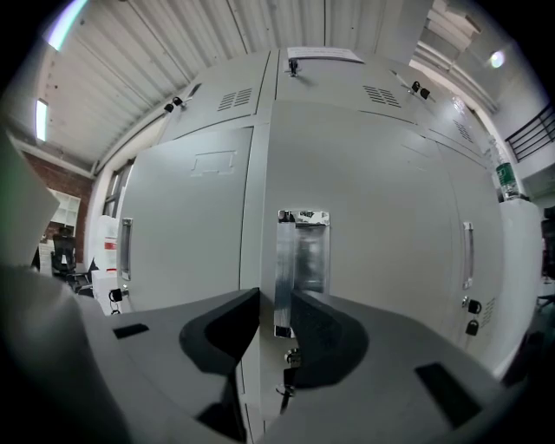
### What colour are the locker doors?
The locker doors are light grey.

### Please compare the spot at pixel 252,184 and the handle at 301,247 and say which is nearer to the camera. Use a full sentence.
Of the handle at 301,247 and the spot at pixel 252,184, the one nearer the lens is the handle at 301,247.

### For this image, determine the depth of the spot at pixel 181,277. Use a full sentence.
The photo places the spot at pixel 181,277 at a depth of 14.0 centimeters.

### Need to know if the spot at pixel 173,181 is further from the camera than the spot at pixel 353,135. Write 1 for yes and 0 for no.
1

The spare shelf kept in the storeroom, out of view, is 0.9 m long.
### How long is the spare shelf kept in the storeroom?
0.9 m

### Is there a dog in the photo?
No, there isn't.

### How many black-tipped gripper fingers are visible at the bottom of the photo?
Two fingers.

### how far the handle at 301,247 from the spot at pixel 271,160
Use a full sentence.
The straight-line distance between the handle at 301,247 and the spot at pixel 271,160 is 10.4 centimeters.

